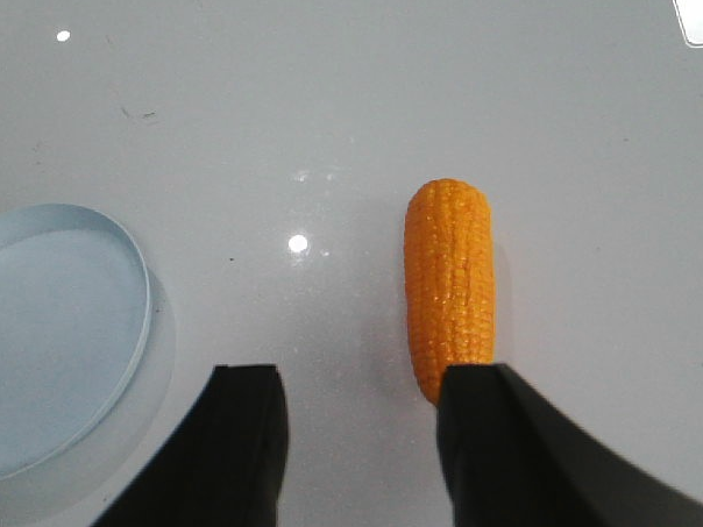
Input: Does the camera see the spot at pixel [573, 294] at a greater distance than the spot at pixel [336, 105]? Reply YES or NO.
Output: NO
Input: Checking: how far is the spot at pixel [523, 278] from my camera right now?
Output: 34 cm
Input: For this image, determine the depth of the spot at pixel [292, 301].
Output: 36 cm
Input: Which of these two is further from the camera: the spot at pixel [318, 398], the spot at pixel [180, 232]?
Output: The spot at pixel [180, 232]
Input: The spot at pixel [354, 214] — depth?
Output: 38 cm
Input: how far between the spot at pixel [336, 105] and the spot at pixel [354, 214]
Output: 10 cm
